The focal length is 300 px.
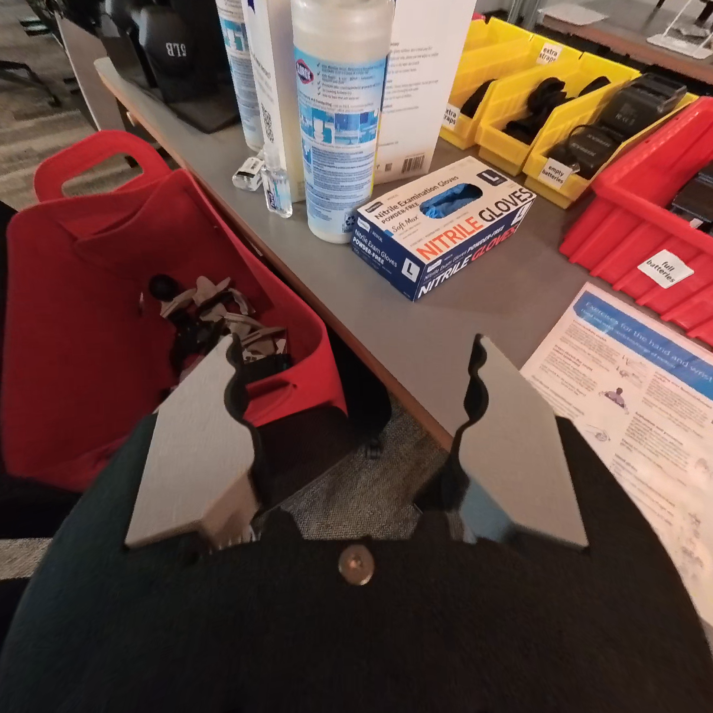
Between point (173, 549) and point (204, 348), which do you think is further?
point (204, 348)

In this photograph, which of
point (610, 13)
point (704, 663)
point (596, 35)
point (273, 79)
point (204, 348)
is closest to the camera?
point (704, 663)

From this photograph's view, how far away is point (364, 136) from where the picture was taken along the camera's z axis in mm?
296

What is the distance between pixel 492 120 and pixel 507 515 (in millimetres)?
654

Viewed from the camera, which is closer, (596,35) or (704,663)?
(704,663)

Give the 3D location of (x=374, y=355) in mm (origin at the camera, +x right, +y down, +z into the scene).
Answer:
(20, -1, 320)

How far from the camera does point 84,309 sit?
0.458 meters

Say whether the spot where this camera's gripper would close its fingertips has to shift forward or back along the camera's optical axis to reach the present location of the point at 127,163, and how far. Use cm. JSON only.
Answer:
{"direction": "forward", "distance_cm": 155.2}

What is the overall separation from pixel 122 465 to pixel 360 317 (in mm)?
289

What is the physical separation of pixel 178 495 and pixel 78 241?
611 millimetres

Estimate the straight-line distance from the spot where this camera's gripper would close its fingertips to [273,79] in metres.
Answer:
0.342

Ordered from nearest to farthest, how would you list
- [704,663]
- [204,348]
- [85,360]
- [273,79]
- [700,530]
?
1. [704,663]
2. [700,530]
3. [273,79]
4. [85,360]
5. [204,348]

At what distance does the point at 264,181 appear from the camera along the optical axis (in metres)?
0.386

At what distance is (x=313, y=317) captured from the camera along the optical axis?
0.331m

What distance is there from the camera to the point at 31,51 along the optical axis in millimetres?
2326

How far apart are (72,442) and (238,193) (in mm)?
377

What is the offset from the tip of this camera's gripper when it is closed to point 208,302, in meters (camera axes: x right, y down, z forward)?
(-0.309, -0.098, 0.472)

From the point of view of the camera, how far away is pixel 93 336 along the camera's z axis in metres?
0.449

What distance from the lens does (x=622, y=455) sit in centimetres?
28.5

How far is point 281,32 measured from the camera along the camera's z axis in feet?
0.944

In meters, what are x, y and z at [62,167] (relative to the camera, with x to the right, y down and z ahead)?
(-0.419, -0.270, 0.427)

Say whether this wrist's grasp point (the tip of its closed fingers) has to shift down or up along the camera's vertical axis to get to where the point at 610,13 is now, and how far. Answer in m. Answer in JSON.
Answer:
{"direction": "up", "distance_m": 1.618}

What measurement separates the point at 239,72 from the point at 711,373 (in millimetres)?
691

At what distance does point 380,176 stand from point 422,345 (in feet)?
0.986

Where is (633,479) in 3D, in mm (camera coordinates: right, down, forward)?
(254, 113, 275)

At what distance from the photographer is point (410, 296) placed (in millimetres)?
357
